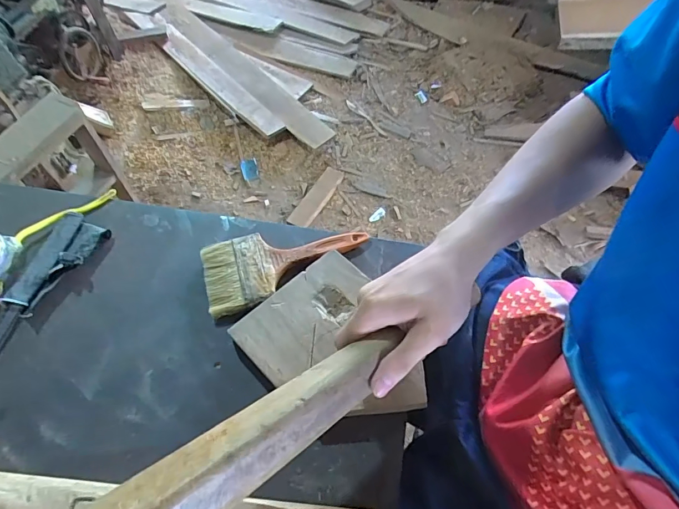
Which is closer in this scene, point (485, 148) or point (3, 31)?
point (3, 31)

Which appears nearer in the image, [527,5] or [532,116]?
[532,116]

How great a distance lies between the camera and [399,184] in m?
1.548

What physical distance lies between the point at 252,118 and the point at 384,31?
0.842 m

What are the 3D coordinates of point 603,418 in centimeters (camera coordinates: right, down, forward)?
(20.5, 12.8, 32.8)

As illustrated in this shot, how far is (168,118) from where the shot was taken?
5.745ft

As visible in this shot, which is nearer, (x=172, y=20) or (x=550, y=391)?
(x=550, y=391)

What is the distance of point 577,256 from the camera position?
4.281ft

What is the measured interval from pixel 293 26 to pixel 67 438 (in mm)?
2139

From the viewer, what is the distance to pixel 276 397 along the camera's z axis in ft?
0.998

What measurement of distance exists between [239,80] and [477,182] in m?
1.129

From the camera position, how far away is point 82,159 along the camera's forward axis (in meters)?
1.316

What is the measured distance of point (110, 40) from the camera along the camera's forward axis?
192.0cm

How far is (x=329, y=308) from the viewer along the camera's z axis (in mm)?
425

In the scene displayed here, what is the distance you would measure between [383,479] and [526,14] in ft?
7.042

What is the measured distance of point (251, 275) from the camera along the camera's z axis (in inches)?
17.90

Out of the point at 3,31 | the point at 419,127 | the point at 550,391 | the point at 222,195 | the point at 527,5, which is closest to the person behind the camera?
the point at 550,391

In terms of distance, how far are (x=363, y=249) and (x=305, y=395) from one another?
0.718 feet

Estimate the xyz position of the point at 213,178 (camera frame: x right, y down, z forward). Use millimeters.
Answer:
(-494, -297, 1605)

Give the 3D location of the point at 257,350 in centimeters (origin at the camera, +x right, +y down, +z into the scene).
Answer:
(-8.0, 9.4, 40.1)

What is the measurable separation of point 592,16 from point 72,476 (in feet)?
6.138

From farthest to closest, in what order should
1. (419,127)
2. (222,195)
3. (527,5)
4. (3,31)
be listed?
(527,5), (419,127), (222,195), (3,31)

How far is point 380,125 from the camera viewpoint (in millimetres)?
1735
